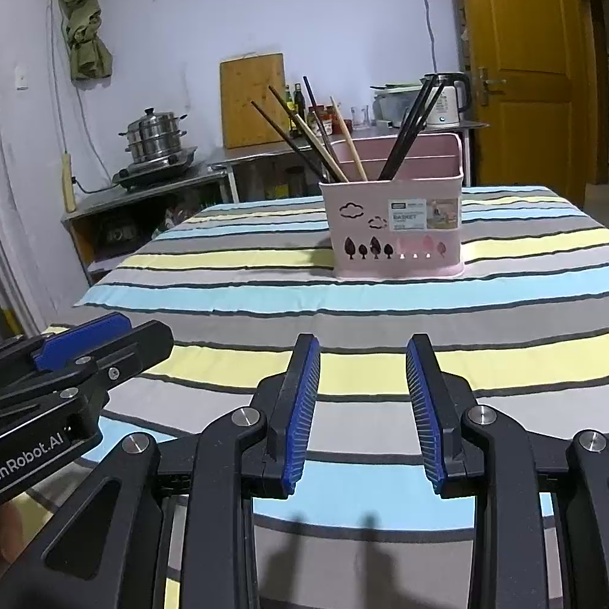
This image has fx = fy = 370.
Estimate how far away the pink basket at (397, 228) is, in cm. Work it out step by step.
True span: about 13.8 cm
Edge pixels: (325, 209), (460, 204)
Apparent span = sqrt((460 - 325)^2 + (209 - 204)^2) = 135 px
Distance from the camera = focal length * true span / apparent span = 370 * 13.8 / 135 = 37.8 cm
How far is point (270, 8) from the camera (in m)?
1.48
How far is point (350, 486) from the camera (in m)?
0.18
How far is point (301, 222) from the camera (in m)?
0.58
